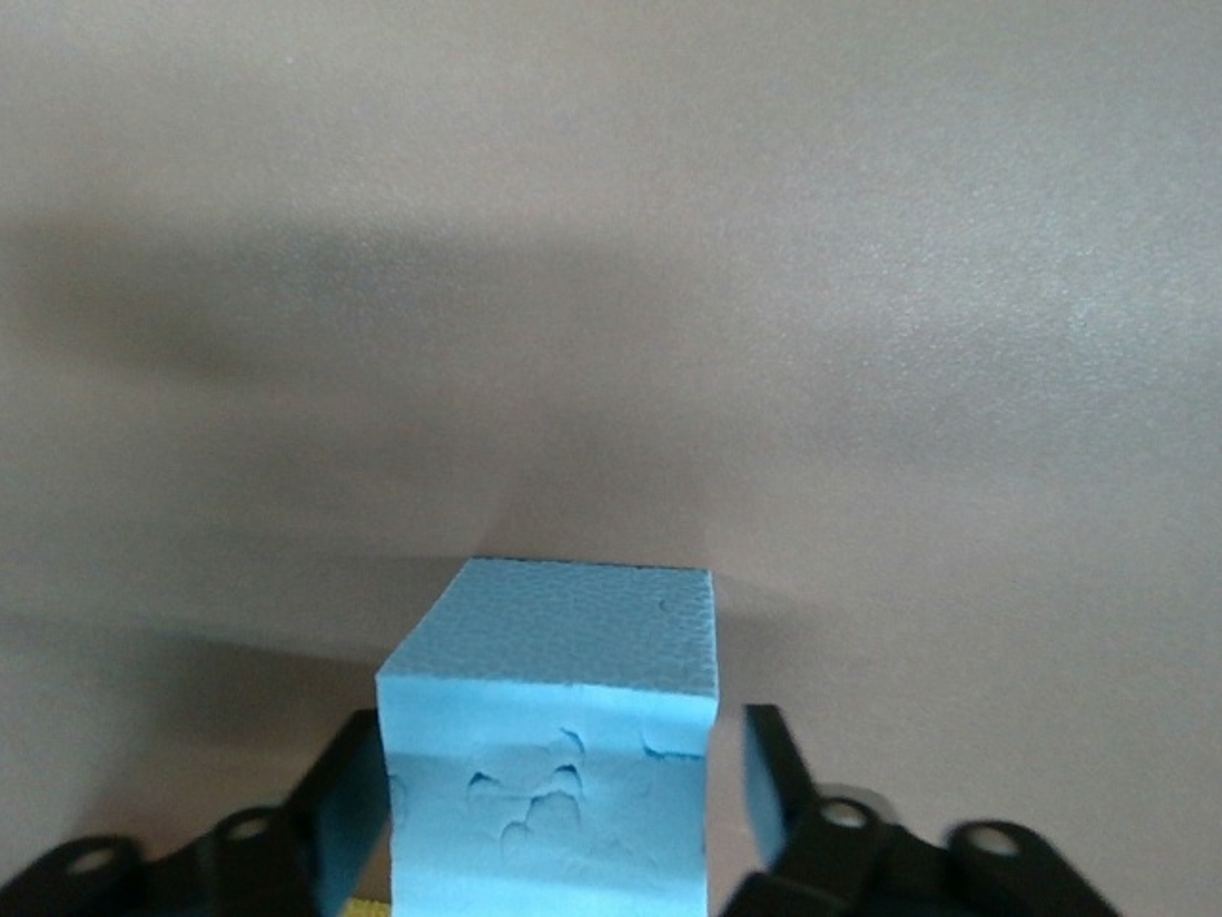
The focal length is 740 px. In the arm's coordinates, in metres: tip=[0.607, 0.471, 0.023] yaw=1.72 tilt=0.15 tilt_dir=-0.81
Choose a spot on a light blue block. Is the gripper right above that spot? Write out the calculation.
Light blue block: pixel (548, 698)
Spot straight below the gripper: (566, 730)
Offset right in the image ≈ 0.004 m
Offset up in the image ≈ 0.028 m
Image right, in the arm's axes = (cos(yaw), sin(yaw)) = (cos(1.72), sin(1.72)) = (-0.149, 0.989)
Image up, in the arm's axes = (-sin(yaw), cos(yaw)) = (-0.989, -0.149)
Move = offset right × image right + offset up × image up = 0.004 × (-0.149, 0.989) + 0.028 × (-0.989, -0.149) = (-0.028, 0.000) m
Goal = tip + move = (0.607, 0.471) + (-0.028, 0.000) = (0.579, 0.471) m
Length of the move = √((-0.028)² + 0.000²) = 0.028 m
Lined up (within 0.02 m)? 0.028 ≥ 0.02, so no
